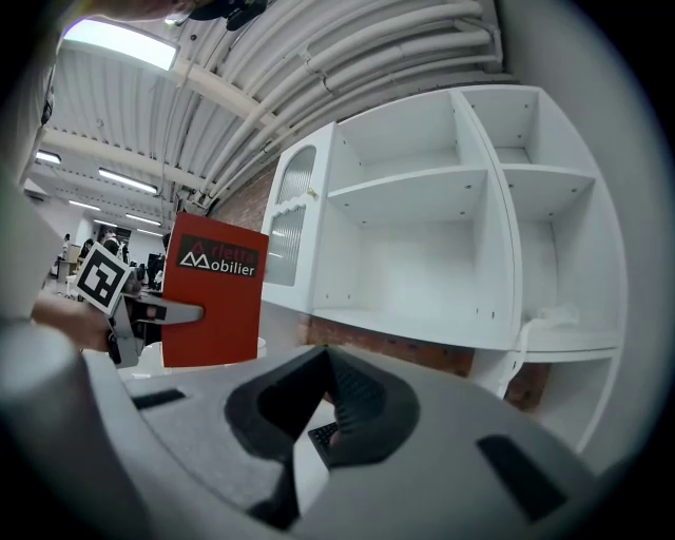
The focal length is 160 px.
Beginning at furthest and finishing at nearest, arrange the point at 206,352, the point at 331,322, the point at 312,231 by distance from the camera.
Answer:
the point at 331,322 > the point at 312,231 > the point at 206,352

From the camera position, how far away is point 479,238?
323mm

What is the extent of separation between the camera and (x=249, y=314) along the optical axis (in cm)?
27.2

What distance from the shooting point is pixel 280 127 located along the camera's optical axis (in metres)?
0.967

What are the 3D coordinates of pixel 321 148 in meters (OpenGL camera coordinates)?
(-0.043, 0.401, -0.454)

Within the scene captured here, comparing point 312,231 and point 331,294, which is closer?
point 312,231

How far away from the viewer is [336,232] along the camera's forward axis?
46.5 centimetres

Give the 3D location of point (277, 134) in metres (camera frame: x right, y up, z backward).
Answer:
(-0.498, 1.194, -1.125)

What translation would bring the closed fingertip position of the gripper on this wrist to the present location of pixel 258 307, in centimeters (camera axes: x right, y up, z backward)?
(-13.8, -2.2, -18.1)

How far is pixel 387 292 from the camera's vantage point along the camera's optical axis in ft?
1.692

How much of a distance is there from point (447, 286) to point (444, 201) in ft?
0.788

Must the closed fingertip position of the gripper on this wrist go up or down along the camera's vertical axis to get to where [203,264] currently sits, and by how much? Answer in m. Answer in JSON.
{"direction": "up", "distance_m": 0.061}

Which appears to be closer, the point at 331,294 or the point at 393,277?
the point at 331,294

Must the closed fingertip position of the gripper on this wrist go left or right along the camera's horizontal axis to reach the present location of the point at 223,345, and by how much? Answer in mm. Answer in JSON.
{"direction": "left", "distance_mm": 188}

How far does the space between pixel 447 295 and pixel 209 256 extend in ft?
1.910

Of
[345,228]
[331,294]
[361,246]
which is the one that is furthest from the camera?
[361,246]

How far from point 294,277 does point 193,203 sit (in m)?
3.317

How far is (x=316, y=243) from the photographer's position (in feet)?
1.315

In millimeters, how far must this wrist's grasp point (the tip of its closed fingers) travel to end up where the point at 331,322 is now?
620

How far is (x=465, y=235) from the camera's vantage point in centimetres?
39.8

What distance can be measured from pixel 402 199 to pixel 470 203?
0.600 feet

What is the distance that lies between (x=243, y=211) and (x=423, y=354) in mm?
1939

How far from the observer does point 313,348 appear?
4.01 inches

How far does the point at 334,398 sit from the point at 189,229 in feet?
0.988

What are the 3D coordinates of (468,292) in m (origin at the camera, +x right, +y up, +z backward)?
(0.386, -0.069, -0.375)

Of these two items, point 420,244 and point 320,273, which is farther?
point 420,244

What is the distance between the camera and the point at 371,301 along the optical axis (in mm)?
540
